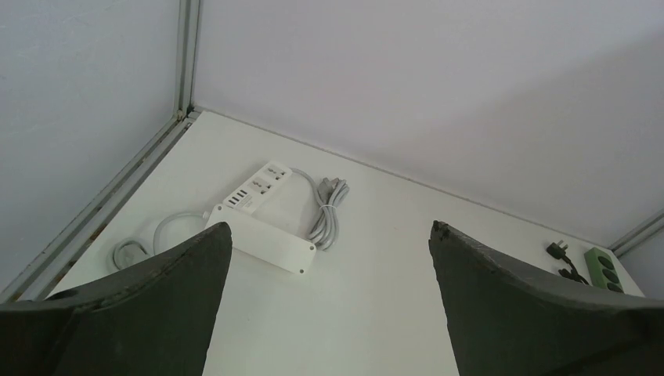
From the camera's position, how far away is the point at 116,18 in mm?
431

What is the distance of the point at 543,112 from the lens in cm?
69.3

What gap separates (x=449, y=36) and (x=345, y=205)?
1.209 feet

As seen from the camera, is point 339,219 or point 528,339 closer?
point 528,339

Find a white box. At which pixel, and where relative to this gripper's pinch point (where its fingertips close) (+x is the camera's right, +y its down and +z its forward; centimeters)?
[262,239], offset (-10.0, 5.4, 33.2)

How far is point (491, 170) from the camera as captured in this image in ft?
2.589

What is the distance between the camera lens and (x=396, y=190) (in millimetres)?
752

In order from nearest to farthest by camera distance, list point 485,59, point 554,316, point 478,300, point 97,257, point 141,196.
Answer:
1. point 554,316
2. point 478,300
3. point 97,257
4. point 141,196
5. point 485,59

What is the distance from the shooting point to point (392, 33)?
0.619 metres

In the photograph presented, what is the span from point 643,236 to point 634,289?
16.2 centimetres

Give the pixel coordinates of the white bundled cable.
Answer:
(329, 207)

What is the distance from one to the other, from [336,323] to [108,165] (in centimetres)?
42.7

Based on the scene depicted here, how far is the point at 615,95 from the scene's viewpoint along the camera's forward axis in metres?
0.661

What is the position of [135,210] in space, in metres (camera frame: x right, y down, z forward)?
(-0.288, 0.030, 0.487)

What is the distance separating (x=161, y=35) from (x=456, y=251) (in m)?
0.622

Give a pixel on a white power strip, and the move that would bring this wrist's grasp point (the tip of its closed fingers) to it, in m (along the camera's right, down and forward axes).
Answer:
[258, 188], offset (-0.124, -0.020, 0.416)

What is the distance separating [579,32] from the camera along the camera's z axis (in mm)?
595

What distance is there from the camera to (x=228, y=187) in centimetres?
58.3

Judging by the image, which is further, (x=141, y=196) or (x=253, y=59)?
(x=253, y=59)

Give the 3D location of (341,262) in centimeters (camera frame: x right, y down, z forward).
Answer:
(1.3, 11.8, 55.0)
